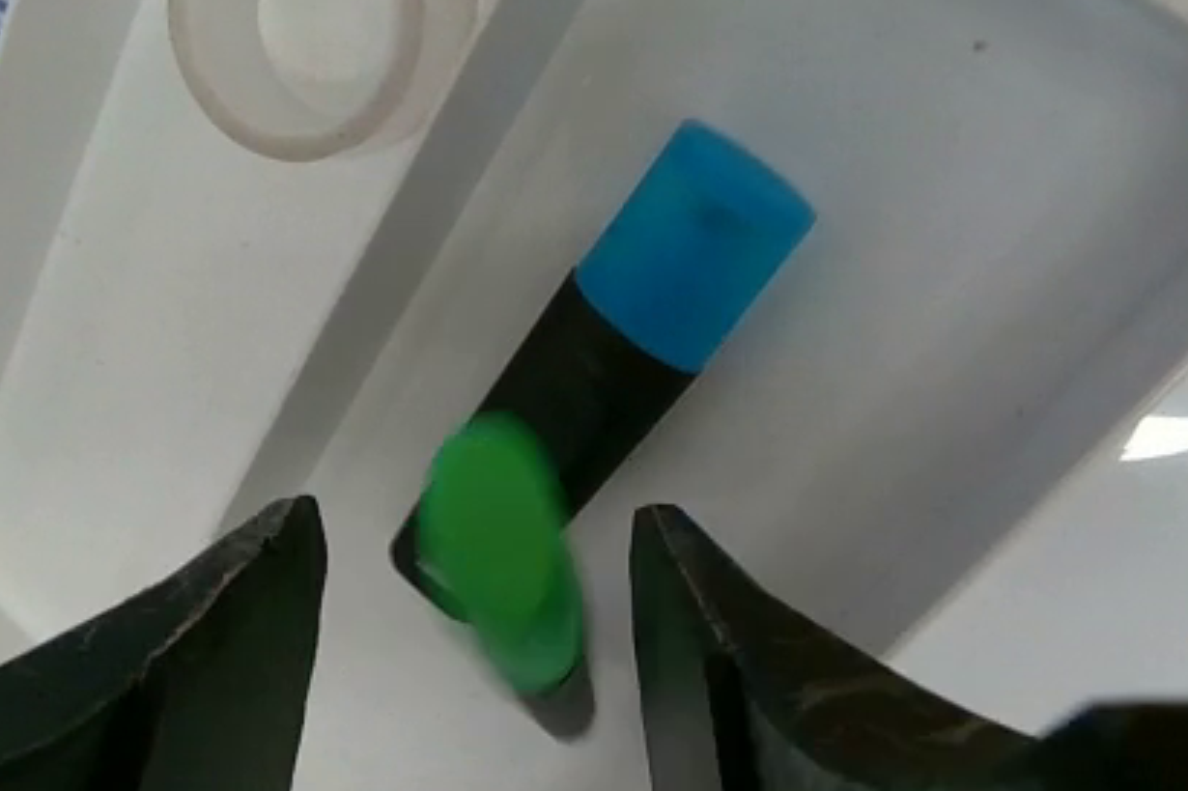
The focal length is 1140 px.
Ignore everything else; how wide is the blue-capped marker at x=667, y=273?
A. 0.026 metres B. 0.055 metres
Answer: A.
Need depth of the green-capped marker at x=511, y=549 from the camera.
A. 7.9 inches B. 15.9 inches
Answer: A.
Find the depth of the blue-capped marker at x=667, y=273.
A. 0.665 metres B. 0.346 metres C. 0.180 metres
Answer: C.
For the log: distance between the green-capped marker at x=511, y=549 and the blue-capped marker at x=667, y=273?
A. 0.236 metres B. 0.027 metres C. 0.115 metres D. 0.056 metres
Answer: D.
